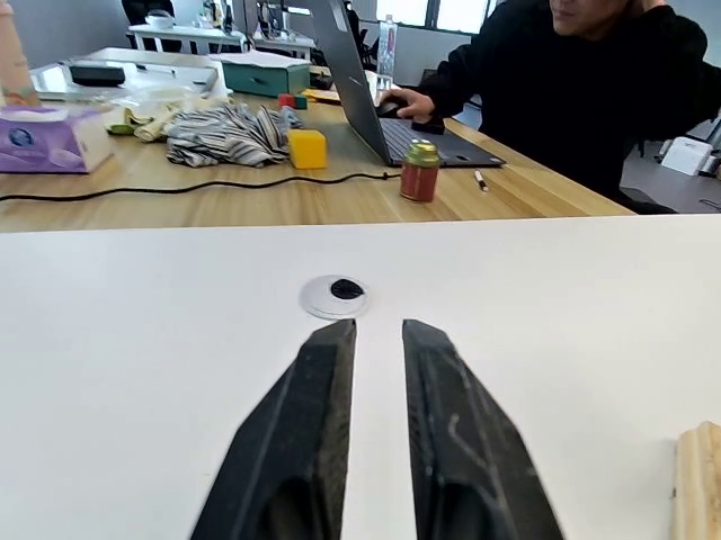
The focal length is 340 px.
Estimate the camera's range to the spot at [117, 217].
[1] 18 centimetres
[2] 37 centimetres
2
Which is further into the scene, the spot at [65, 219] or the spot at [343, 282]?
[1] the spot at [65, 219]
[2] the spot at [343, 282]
1
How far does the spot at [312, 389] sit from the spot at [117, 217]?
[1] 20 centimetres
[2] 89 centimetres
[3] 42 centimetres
3
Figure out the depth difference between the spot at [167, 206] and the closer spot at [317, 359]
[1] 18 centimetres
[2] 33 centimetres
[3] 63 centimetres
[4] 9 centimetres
2
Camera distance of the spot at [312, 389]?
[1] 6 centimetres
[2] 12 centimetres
1
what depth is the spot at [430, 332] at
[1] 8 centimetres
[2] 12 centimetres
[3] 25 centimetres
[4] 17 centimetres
1
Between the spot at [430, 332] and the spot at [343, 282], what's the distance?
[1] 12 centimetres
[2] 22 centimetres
2
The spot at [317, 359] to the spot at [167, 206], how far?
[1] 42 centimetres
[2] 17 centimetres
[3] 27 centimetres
1
